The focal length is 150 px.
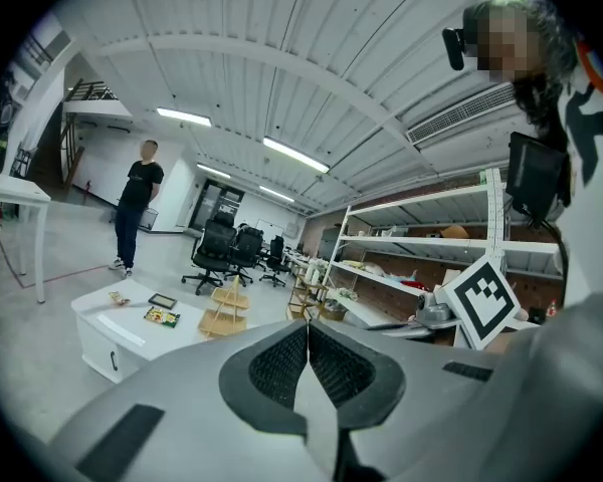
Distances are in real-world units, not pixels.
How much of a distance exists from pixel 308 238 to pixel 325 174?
2.757m

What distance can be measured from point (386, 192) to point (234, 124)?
322.0 cm

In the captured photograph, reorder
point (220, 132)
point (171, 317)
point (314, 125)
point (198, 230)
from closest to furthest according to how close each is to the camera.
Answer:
point (171, 317)
point (314, 125)
point (220, 132)
point (198, 230)

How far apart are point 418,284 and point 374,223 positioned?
1.582 m

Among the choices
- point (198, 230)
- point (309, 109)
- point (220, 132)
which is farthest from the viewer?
point (198, 230)

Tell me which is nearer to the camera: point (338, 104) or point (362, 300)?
point (338, 104)

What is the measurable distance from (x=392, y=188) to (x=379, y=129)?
1039 mm

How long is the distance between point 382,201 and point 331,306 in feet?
7.019

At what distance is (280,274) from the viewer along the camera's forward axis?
4.586 m

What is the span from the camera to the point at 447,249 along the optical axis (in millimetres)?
1007

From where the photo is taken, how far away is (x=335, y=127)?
1.947 metres

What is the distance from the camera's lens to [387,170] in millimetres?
2416

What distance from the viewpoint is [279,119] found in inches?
83.95

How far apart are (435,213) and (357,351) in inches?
74.78

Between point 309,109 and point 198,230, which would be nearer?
point 309,109

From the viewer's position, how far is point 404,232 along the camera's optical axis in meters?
1.345

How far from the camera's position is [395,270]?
6.159 feet

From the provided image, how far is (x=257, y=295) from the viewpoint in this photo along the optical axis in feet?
8.338

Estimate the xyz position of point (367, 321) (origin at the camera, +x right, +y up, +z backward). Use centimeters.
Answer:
(62.6, -77.3, -127.2)

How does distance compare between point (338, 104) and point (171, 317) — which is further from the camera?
point (338, 104)

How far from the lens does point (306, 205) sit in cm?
545.7

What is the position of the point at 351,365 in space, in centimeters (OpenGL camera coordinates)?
(2.5, -6.3, -6.1)

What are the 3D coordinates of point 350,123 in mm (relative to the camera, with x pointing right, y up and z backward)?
(671, 1667, -1773)
